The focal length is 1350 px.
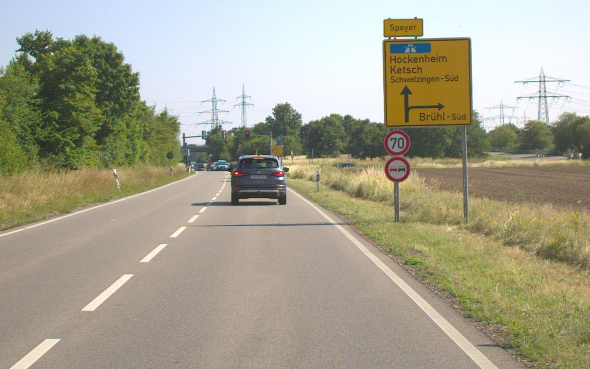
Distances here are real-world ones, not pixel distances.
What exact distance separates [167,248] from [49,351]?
1111cm

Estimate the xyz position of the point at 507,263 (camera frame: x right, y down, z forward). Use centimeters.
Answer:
(295, 108, 1877)

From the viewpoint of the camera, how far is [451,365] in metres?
9.76

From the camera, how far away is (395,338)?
11.2 m

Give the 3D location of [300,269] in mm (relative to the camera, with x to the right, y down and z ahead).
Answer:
(77, 1107, 17808)

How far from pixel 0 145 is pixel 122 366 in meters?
36.2

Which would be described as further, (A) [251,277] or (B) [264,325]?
(A) [251,277]

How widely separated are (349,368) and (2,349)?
9.31 feet

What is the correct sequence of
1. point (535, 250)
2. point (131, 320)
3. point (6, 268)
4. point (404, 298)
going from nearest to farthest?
1. point (131, 320)
2. point (404, 298)
3. point (6, 268)
4. point (535, 250)

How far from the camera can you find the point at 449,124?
30792mm

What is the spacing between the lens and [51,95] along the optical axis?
221 ft

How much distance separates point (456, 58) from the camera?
3067 cm

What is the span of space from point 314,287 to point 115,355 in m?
5.39

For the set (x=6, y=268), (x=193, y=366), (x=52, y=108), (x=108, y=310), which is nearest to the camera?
(x=193, y=366)

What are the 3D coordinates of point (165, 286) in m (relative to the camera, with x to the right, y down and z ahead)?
(-1.49, 1.16, 15.48)

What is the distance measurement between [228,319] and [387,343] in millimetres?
2144

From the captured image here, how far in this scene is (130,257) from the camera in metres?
19.7

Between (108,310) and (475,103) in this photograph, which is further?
(475,103)

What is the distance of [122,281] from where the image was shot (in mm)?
16085

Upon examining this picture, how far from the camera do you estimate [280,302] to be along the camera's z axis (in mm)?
13945

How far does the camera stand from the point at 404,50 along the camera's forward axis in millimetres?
30680

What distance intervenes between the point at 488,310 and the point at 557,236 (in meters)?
8.60

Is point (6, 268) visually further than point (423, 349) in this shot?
Yes
